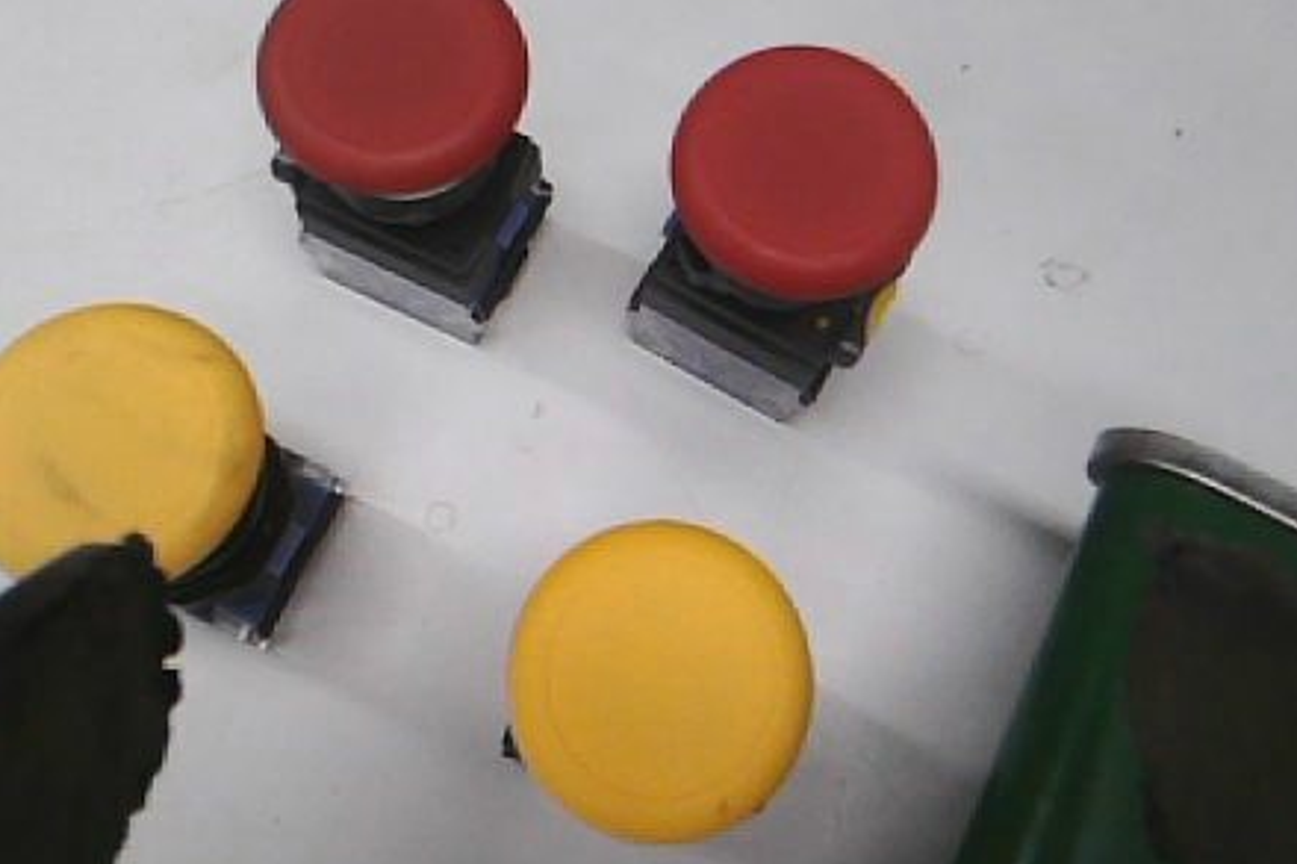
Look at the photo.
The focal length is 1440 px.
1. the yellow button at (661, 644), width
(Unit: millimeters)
37 mm.
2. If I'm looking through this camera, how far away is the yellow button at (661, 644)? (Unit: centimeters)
18.0 cm.
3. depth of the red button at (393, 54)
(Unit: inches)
8.0 in.
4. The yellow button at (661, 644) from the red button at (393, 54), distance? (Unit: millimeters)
89 mm.
